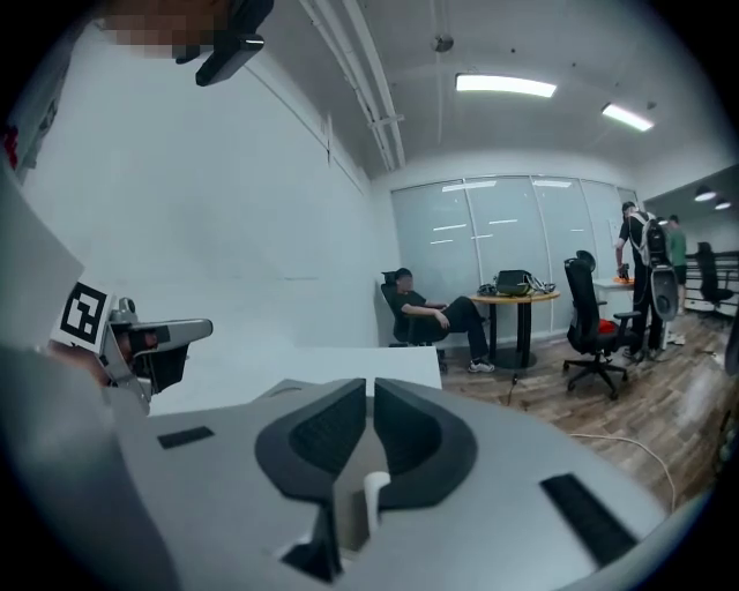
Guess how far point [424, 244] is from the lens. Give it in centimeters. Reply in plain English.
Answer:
Point [424, 244] sits 222.0 cm from the camera.
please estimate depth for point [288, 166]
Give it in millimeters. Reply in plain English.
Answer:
Seen from the camera, point [288, 166] lies at a depth of 747 mm.
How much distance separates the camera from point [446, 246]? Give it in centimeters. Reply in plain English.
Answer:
Point [446, 246] sits 214.1 cm from the camera.
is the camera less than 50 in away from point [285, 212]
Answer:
Yes
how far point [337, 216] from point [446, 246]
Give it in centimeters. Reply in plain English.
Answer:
Measured point to point, point [337, 216] and point [446, 246] are 152.6 cm apart.
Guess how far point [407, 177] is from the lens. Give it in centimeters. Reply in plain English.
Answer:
The distance from the camera to point [407, 177] is 218.9 cm.
